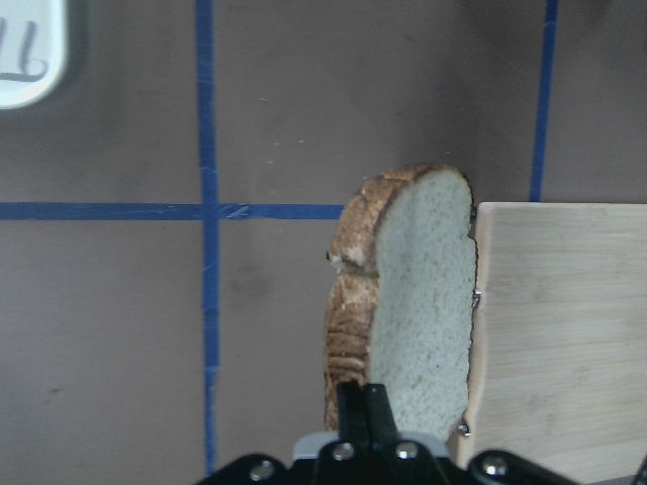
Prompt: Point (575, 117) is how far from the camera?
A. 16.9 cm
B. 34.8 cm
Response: B.

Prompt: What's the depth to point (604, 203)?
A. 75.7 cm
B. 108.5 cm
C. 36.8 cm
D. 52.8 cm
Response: C.

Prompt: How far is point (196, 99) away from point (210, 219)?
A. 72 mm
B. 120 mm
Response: A.

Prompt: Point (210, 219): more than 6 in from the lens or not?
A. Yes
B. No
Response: A.

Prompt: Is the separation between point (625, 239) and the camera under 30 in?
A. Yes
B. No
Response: A.

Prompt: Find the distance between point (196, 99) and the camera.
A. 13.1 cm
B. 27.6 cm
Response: B.

